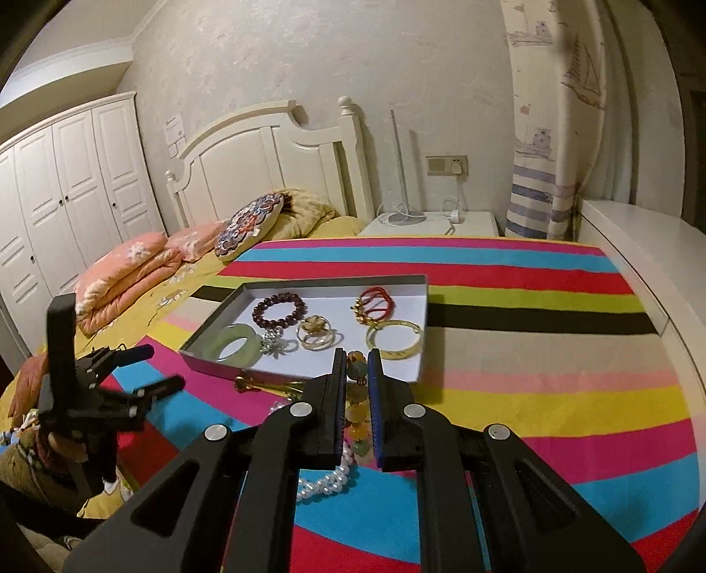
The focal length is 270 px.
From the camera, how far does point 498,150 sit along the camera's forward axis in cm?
87.8

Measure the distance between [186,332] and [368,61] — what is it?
1.198 metres

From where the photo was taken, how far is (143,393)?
165mm

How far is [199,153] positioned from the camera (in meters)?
1.385

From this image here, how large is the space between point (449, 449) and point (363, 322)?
0.873 ft

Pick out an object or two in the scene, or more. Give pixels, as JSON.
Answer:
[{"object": "bead strand", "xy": [358, 422]}]

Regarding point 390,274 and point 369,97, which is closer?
point 390,274

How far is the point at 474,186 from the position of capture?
1005 mm

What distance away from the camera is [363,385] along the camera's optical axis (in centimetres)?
12.0

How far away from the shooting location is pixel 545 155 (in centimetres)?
56.5

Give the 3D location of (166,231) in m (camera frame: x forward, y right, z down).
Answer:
(2.053, -1.758, -0.562)

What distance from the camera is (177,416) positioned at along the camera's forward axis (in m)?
0.240

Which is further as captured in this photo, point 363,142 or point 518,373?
point 363,142

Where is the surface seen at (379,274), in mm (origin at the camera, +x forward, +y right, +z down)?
(430, 39, -28)

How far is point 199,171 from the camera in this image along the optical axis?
146.9 cm

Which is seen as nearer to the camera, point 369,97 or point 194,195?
point 369,97

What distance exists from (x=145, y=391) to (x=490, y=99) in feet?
4.110

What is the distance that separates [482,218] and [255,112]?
3.897ft
